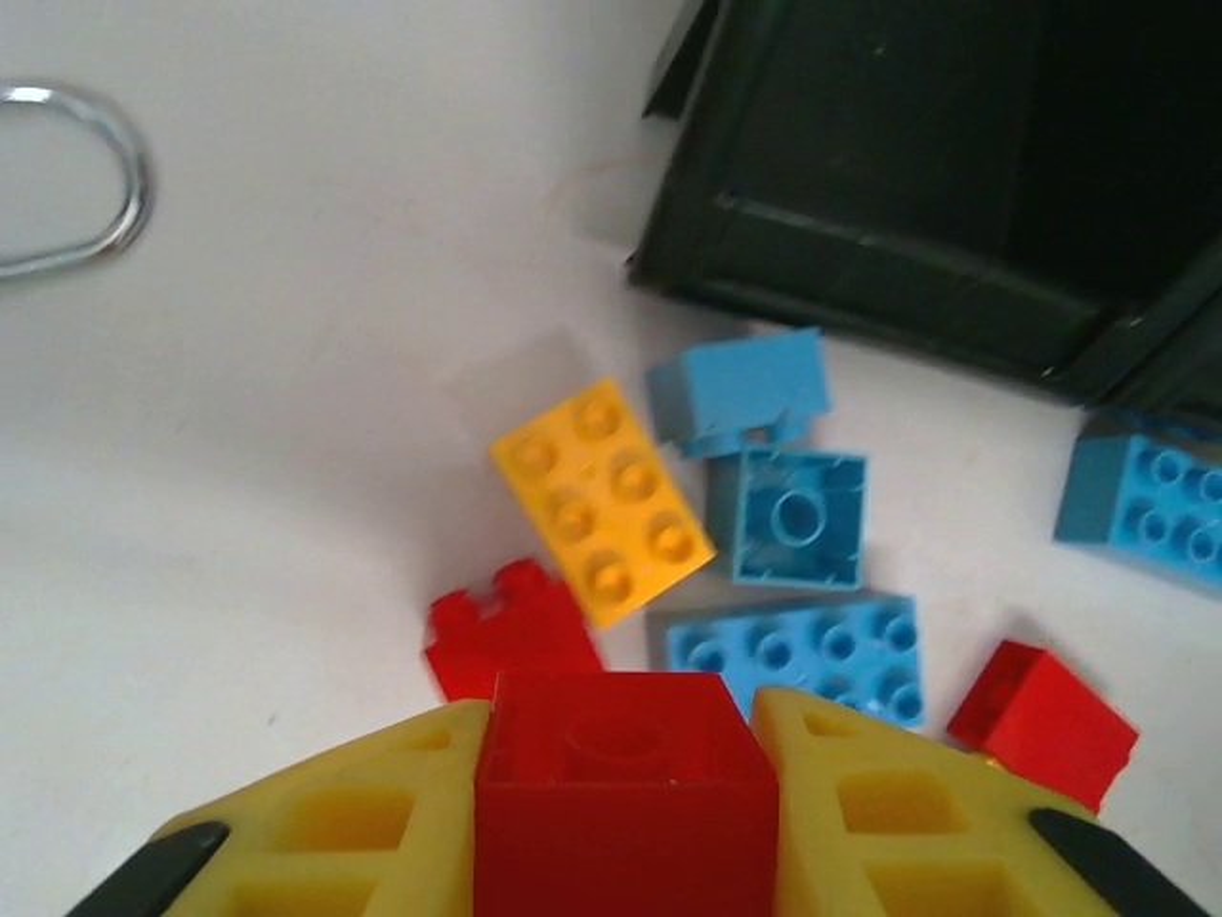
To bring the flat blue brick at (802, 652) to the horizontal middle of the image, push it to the left.
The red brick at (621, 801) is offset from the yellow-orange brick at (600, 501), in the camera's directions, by 0.3 centimetres to the right, 2.1 centimetres down and 9.9 centimetres back.
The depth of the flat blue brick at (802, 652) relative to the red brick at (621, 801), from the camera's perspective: farther.
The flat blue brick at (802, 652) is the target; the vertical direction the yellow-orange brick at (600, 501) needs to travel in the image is down.
